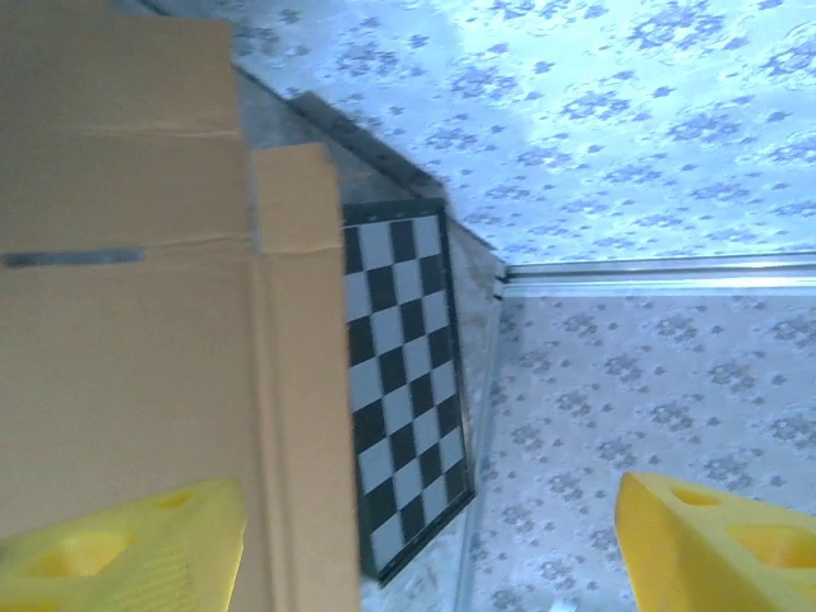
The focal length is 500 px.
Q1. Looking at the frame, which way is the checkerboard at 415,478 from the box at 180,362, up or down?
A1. down

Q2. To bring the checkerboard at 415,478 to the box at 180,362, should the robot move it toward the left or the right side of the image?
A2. left

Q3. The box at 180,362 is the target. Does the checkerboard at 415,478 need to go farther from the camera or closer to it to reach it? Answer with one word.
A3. closer

